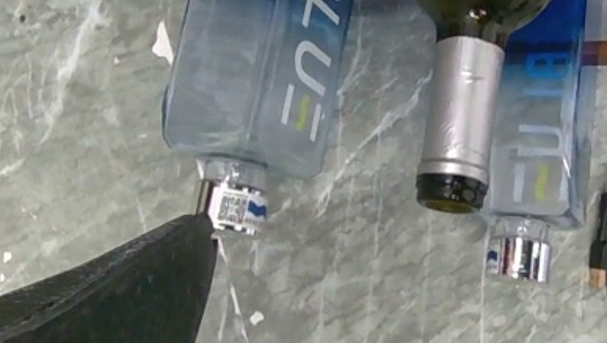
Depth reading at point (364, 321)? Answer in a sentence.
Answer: Its depth is about 15.9 inches.
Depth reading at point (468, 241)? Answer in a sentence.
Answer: Its depth is about 16.7 inches.
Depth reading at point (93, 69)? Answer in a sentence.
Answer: Its depth is about 15.6 inches.
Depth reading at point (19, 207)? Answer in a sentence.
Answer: Its depth is about 14.9 inches.
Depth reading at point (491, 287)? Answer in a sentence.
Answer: Its depth is about 16.7 inches.
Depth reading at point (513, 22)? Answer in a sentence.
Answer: Its depth is about 10.7 inches.
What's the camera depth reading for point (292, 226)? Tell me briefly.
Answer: 15.9 inches or so.
